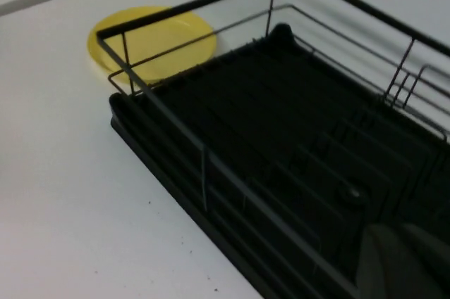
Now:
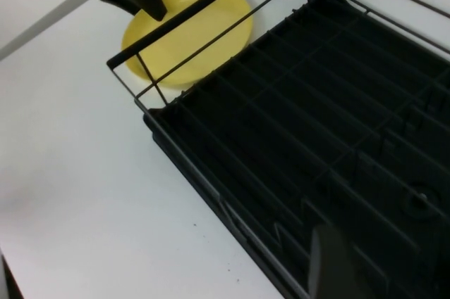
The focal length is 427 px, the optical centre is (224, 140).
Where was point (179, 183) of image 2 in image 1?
[137, 165]
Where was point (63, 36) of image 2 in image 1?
[24, 23]
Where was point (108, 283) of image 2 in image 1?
[53, 249]
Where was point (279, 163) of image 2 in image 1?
[237, 155]
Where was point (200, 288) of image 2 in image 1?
[152, 257]
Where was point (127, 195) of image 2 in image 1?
[81, 170]
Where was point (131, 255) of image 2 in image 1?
[81, 224]
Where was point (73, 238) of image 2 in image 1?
[16, 204]
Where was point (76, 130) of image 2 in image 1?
[30, 106]
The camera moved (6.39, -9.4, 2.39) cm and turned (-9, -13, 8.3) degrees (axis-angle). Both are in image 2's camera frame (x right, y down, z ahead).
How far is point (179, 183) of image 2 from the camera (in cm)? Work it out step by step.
In image 1: (137, 165)
Lens distortion: small
Without the rotation = (137, 165) rotated by (9, 13, -8.3) degrees = (234, 103)
Shift in y = 103 - 183 = -80 px
Pixels from centre = 103 - 140 = -37 px
Depth = (focal length · move down - pixels from centre · move ahead) / shift = (427 · (-9.4) - (-37) · 2.39) / (-80) = (-4013.8 - (-88.43)) / (-80) = -3925.37 / (-80) = 49.1 cm
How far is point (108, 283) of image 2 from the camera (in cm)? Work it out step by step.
In image 1: (53, 249)
Lens distortion: small
Without the rotation = (53, 249) rotated by (9, 13, -8.3) degrees = (172, 190)
Shift in y = 190 - 283 = -93 px
Pixels from centre = 190 - 140 = 50 px
Depth = (focal length · move down - pixels from centre · move ahead) / shift = (427 · (-9.4) - 50 · 2.39) / (-93) = (-4013.8 - 119.5) / (-93) = -4133.3 / (-93) = 44.4 cm
